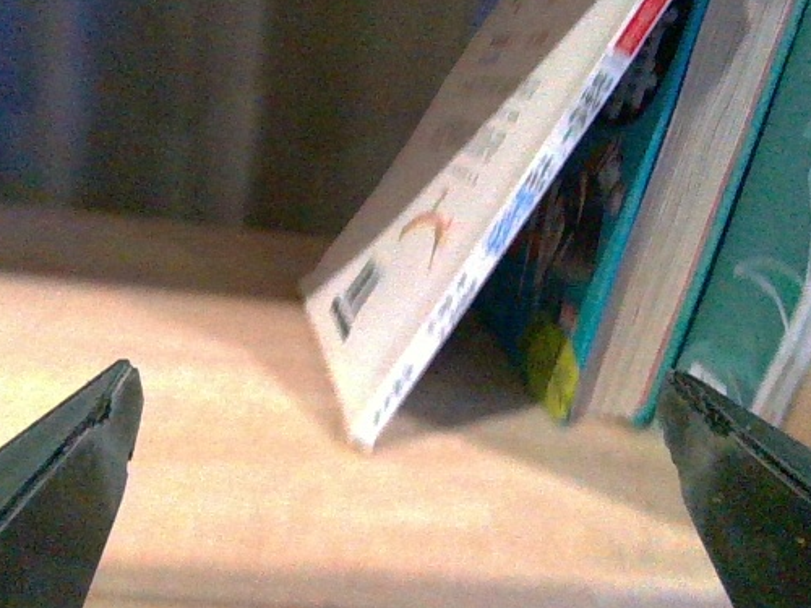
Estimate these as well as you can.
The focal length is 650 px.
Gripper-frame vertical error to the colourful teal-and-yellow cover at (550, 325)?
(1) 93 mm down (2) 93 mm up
1
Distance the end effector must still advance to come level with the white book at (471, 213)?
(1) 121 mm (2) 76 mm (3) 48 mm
1
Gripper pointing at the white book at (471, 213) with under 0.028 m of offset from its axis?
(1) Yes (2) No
2
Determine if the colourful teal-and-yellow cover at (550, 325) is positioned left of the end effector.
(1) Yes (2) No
2
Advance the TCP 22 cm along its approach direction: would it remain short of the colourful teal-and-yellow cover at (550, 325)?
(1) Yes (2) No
2
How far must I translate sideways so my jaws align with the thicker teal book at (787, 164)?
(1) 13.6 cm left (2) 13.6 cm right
2
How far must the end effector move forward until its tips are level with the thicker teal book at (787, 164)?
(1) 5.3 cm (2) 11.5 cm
2
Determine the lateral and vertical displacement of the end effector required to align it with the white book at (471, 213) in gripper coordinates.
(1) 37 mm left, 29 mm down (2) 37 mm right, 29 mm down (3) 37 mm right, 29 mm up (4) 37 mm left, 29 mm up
2
